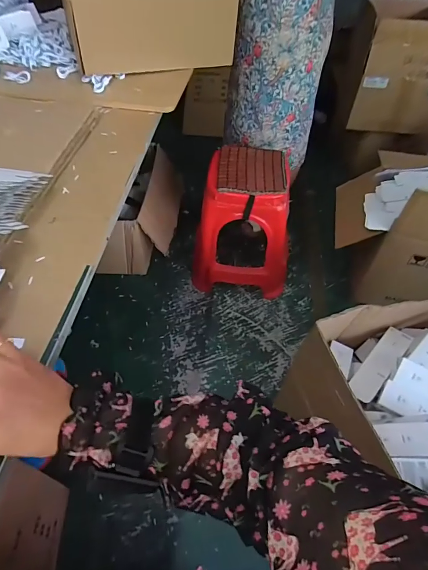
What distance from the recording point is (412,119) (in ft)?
5.740

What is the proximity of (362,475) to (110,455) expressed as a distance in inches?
8.35

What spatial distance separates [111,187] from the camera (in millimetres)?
717

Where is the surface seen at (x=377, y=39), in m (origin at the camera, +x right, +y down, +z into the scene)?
(0.693, -1.043, 1.514)

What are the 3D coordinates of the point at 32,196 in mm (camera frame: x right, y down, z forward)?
(-331, -163, 652)

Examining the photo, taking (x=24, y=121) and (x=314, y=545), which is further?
(x=24, y=121)

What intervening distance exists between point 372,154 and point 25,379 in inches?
79.38

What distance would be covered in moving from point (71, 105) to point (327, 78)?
193.2 cm

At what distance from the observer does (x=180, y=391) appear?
1.214 meters

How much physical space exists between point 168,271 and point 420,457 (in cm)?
110.9

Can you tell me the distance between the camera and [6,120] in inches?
31.51

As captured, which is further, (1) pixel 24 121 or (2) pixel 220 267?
(2) pixel 220 267

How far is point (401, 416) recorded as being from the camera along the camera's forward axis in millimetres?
765

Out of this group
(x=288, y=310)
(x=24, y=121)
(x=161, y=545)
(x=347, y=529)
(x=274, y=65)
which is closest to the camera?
(x=347, y=529)

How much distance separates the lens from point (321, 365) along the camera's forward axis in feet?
2.572

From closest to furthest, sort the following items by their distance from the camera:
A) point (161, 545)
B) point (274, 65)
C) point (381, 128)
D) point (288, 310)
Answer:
point (161, 545) < point (274, 65) < point (288, 310) < point (381, 128)

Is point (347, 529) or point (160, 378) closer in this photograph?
point (347, 529)

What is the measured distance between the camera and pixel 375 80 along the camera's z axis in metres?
1.619

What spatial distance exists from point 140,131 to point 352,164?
1.446 metres

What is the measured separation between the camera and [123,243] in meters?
1.316

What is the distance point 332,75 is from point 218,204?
5.226ft

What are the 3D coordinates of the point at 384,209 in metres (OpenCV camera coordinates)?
(0.570, -0.251, 1.190)

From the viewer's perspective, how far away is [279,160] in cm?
125.8
